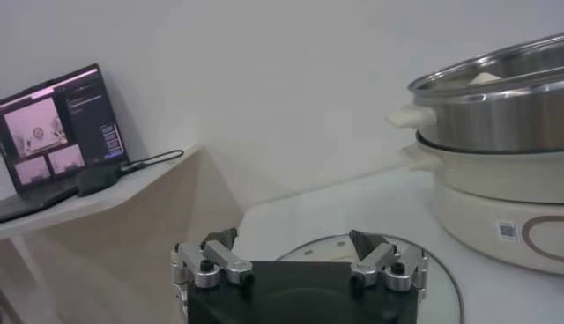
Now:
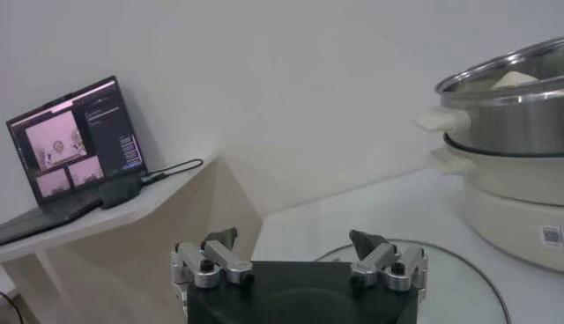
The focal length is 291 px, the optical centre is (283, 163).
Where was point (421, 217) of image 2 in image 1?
[395, 212]
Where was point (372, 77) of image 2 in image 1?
[354, 74]
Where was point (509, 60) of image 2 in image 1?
[480, 62]
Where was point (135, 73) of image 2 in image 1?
[118, 62]
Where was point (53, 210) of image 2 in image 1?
[31, 198]
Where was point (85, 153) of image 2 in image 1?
[65, 141]
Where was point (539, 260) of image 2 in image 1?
[496, 253]
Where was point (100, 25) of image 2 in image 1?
[82, 12]
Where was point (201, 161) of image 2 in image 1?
[181, 152]
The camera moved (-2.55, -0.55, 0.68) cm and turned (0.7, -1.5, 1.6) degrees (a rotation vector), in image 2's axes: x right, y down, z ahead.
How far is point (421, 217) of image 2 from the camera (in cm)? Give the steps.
In image 1: (395, 212)
Lens distortion: small
Corrected for the turn = (395, 212) rotated by (-0.7, 1.5, -1.6) degrees = (405, 213)
Shift in x = 405 − 421 = -16 px
Pixels from centre = 405 − 283 = 122 px
Depth = (focal length × move right − pixels from centre × move ahead) ÷ shift = (291 × (-2.55) − 122 × 0.68) ÷ (-16) = (-742.05 − 82.96) ÷ (-16) = -825.01 ÷ (-16) = 51.6 cm
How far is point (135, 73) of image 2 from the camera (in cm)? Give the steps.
In image 1: (118, 62)
Lens distortion: small
Corrected for the turn = (118, 62) rotated by (-0.7, 1.5, -1.6) degrees = (126, 72)
Shift in x = 126 − 135 = -9 px, too small to triangulate
Depth by eye ≈ 70.7 cm
